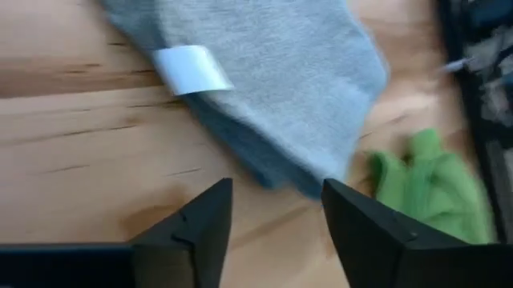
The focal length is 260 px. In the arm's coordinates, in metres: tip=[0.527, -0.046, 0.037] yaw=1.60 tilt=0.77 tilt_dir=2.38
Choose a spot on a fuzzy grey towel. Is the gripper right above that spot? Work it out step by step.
Fuzzy grey towel: pixel (291, 46)
Going straight down, the gripper lands at: (228, 191)
Error right in the image ≈ 0.037 m
Error up in the image ≈ 0.094 m
Image right, in the arm's axes = (cos(yaw), sin(yaw)) = (cos(1.60), sin(1.60)) = (-0.029, 1.000)
Image up, in the arm's axes = (-sin(yaw), cos(yaw)) = (-1.000, -0.029)
Move = error right × image right + error up × image up = 0.037 × (-0.029, 1.000) + 0.094 × (-1.000, -0.029) = (-0.095, 0.034) m
Goal = tip + move = (0.527, -0.046) + (-0.095, 0.034) = (0.432, -0.012) m
Length of the move = √((-0.095)² + 0.034²) = 0.101 m
Lined up (within 0.02 m)? 0.101 ≥ 0.02, so no
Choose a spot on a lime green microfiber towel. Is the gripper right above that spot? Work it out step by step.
Lime green microfiber towel: pixel (430, 189)
Going straight down, the gripper lands at: (228, 191)
Error right in the image ≈ 0.165 m
Error up in the image ≈ 0.000 m
Image right, in the arm's axes = (cos(yaw), sin(yaw)) = (cos(1.60), sin(1.60)) = (-0.029, 1.000)
Image up, in the arm's axes = (-sin(yaw), cos(yaw)) = (-1.000, -0.029)
Move = error right × image right + error up × image up = 0.165 × (-0.029, 1.000) + 0.000 × (-1.000, -0.029) = (-0.005, 0.165) m
Goal = tip + move = (0.527, -0.046) + (-0.005, 0.165) = (0.522, 0.119) m
Length of the move = √((-0.005)² + 0.165²) = 0.165 m
Lined up (within 0.02 m)? 0.165 ≥ 0.02, so no
